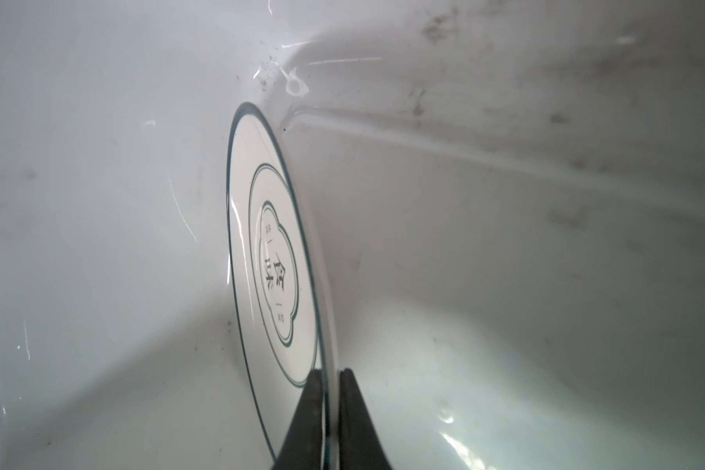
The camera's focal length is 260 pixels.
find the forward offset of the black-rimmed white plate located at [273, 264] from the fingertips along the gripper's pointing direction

8.4 cm

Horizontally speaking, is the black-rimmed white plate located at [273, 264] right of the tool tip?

no

